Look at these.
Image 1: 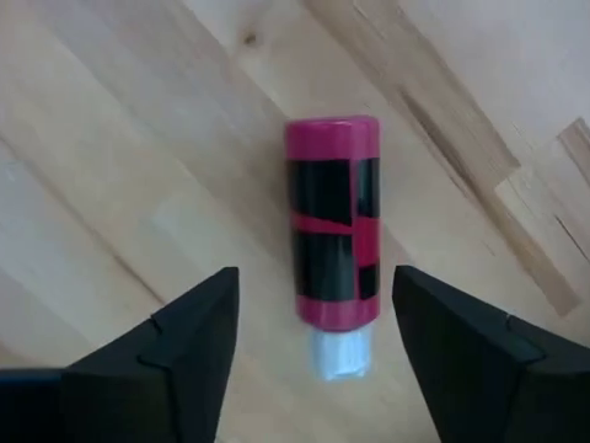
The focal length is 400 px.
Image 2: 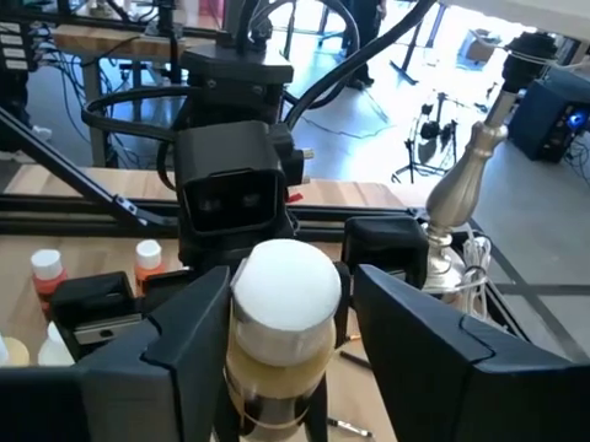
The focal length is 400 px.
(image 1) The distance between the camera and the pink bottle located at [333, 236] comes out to 137 mm.
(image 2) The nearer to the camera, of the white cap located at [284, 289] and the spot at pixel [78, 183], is the white cap located at [284, 289].
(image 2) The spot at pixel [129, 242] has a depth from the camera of 574 mm.
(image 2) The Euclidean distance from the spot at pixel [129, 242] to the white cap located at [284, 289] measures 536 mm.
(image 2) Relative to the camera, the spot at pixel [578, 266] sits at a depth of 2171 mm.
